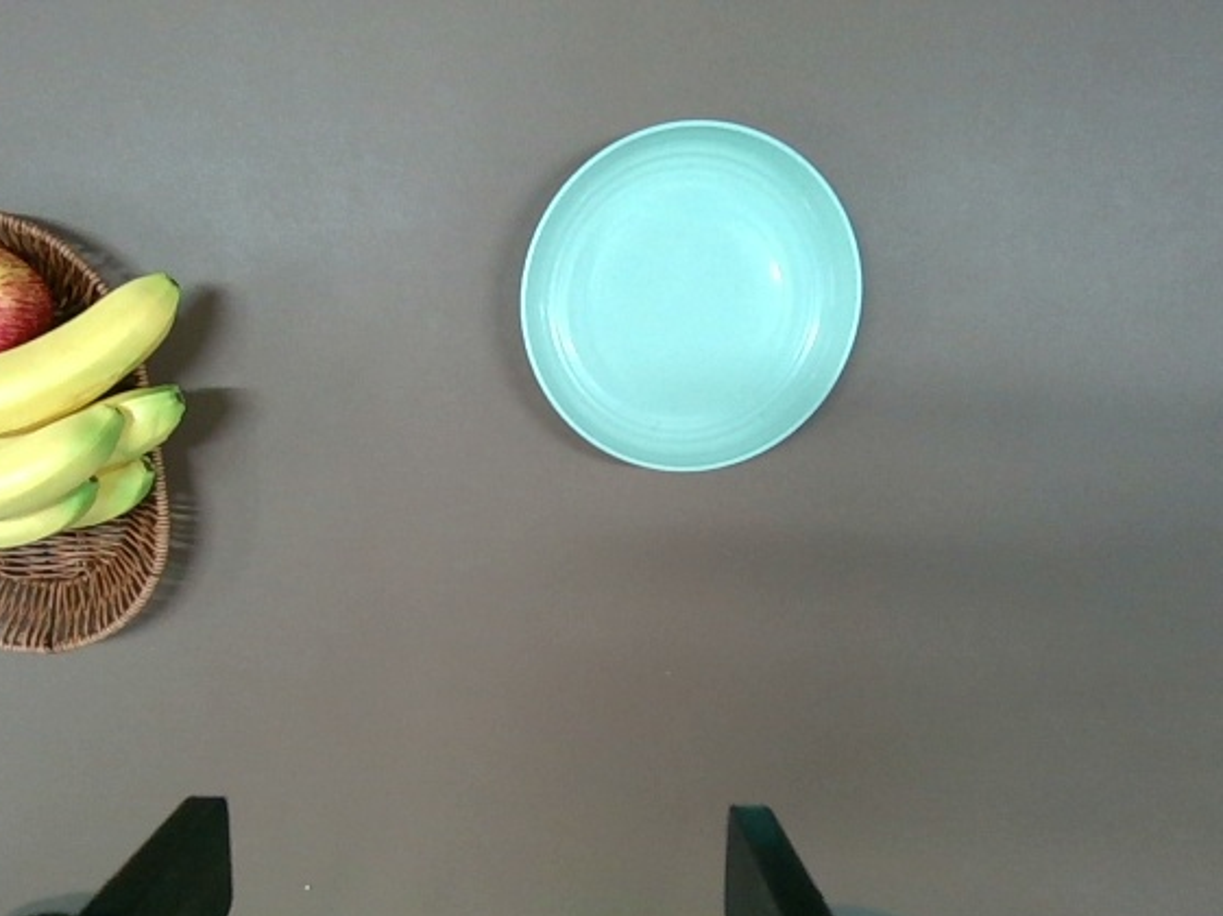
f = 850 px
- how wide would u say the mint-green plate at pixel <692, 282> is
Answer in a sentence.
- The real width of the mint-green plate at pixel <692, 282> is roughly 19.7 cm.
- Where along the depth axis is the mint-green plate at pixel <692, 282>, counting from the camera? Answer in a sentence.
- Seen from the camera, the mint-green plate at pixel <692, 282> lies at a depth of 50.7 cm.
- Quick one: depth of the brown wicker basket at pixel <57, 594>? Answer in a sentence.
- Measured from the camera, the brown wicker basket at pixel <57, 594> is 56.9 cm away.
